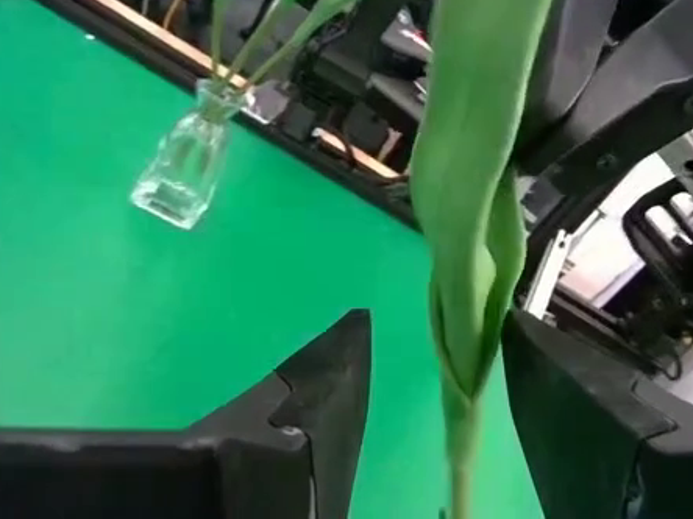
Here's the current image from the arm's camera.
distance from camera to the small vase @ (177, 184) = 404 mm
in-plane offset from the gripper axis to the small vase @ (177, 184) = Left by 174 mm, then down by 38 mm
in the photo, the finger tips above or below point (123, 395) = Above
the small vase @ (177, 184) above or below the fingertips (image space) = Above
